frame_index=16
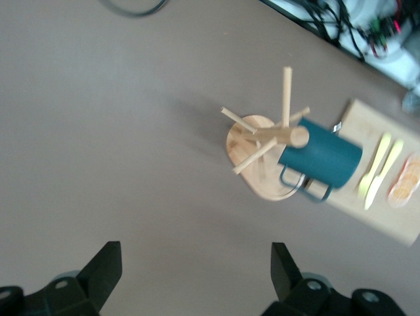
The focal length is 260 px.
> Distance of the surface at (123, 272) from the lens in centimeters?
60.2
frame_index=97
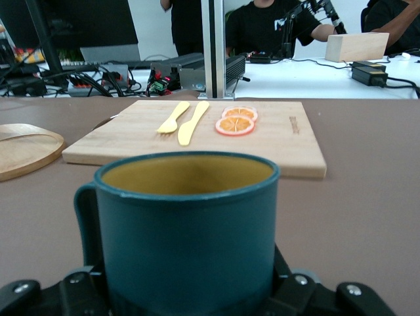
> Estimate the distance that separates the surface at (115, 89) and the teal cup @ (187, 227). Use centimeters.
69.7
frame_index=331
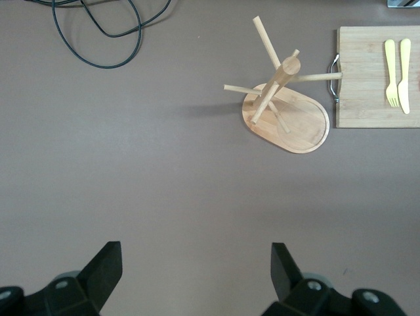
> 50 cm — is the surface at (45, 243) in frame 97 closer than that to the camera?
Yes.
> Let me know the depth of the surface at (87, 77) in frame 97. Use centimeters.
66.0
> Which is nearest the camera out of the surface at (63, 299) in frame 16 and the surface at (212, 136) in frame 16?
surface at (63, 299) in frame 16
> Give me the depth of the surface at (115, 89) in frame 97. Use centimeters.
69.3
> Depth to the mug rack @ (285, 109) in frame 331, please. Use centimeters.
61.4
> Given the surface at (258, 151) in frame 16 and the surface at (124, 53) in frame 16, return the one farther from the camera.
surface at (124, 53) in frame 16
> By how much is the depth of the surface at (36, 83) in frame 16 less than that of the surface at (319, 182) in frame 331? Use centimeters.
9.3
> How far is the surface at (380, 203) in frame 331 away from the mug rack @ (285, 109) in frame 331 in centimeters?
33.3
